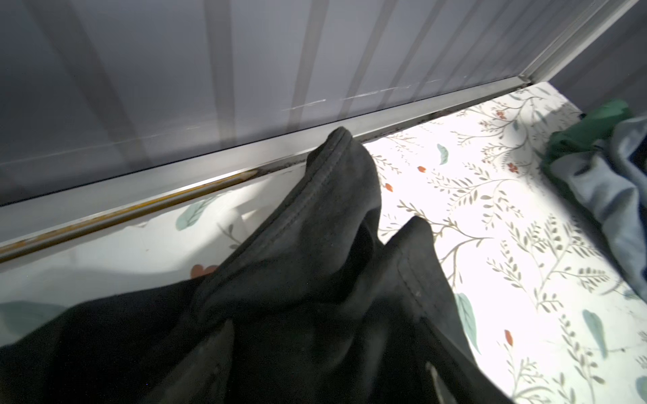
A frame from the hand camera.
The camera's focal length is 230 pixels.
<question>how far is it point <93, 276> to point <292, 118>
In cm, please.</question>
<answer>15.2</answer>
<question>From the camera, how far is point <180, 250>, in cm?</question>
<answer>11.3</answer>
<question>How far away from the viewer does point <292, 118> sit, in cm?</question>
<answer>19.0</answer>
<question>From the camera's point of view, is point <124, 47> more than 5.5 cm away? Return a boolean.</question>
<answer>true</answer>
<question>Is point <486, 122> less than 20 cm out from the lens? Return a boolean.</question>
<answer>false</answer>
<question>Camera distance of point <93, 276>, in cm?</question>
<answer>9.9</answer>
